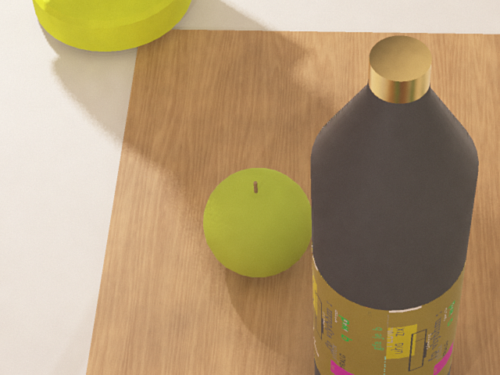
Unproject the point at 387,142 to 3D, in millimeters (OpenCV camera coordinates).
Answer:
(67, -22, 659)

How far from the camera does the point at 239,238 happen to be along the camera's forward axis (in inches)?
35.19

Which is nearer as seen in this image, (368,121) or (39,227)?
(368,121)

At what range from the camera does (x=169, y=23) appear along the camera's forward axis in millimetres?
1082

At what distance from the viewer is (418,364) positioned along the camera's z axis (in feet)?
2.600

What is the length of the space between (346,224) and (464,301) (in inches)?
10.18

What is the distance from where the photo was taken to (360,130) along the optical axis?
2.184 feet

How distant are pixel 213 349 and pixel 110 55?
0.291m

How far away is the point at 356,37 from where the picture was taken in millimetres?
1079

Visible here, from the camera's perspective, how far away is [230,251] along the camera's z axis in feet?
2.956

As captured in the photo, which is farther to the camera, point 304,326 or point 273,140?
point 273,140

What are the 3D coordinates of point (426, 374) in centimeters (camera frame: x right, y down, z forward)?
(10.6, 11.3, 80.8)

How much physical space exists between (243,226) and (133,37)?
245 millimetres

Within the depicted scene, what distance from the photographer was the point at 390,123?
655 mm

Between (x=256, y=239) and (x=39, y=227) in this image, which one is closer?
(x=256, y=239)

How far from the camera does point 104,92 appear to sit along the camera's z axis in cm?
105.9

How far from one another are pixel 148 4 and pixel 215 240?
0.246 m
